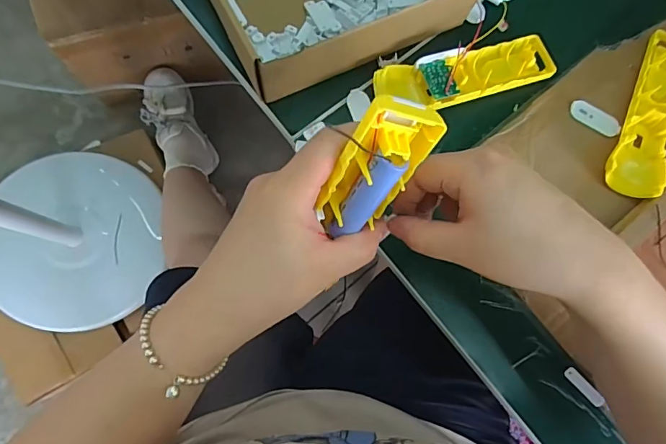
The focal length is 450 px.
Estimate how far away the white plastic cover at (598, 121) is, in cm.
41.3
